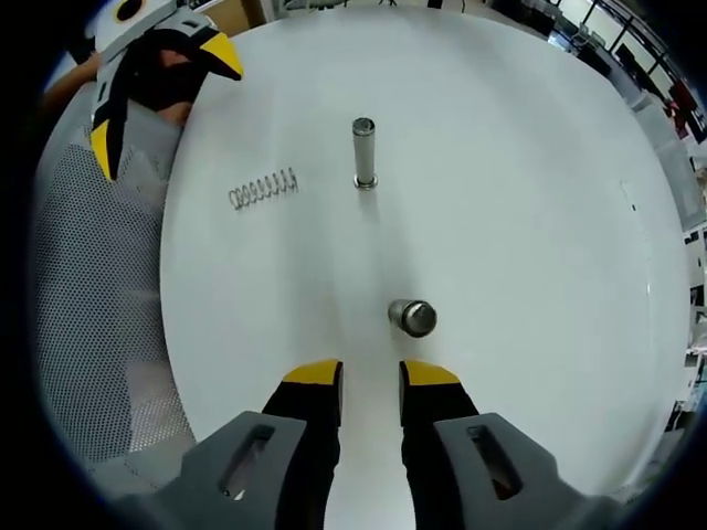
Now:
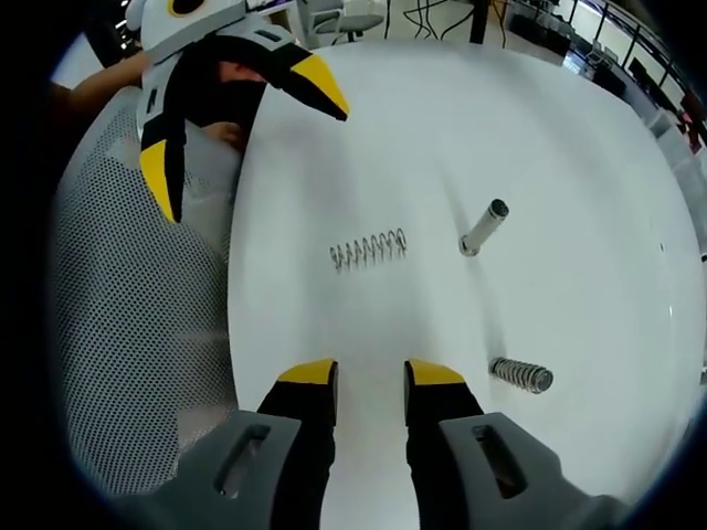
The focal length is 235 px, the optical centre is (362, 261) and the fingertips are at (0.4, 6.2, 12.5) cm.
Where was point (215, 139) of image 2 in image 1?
[164, 117]
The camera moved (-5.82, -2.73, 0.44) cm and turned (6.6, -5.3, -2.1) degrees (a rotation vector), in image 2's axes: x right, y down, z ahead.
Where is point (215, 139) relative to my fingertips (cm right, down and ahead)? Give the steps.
Same point in image 1: (164, 117)
Lens distortion: too large to triangulate
Depth ≈ 19.6 cm
Right of the camera ≈ -16.2 cm
Down from the camera ≈ -13.5 cm
From the fingertips = (right, down, depth) − fingertips = (-16.2, -13.5, 19.6) − (0.4, 6.2, 12.5) = (-16.6, -19.7, 7.1) cm
Between the fingers? no
